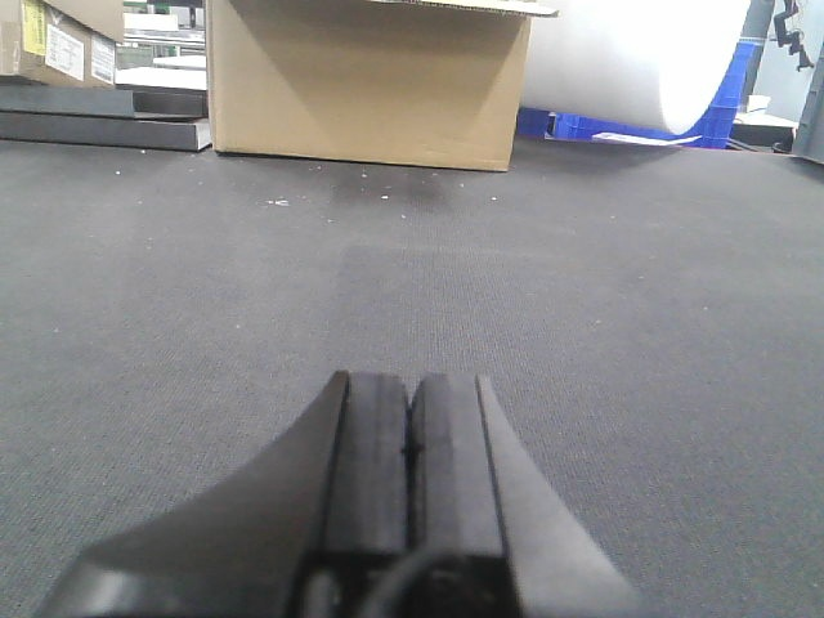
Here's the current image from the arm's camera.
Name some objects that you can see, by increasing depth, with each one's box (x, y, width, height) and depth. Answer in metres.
brown cardboard box: [206, 0, 323, 170]; 0.880 m
brown cardboard box: [0, 0, 124, 88]; 0.933 m
white foam roll: [521, 0, 230, 134]; 0.981 m
blue plastic crate: [516, 108, 34, 31]; 1.288 m
blue plastic crate: [554, 41, 203, 107]; 1.510 m

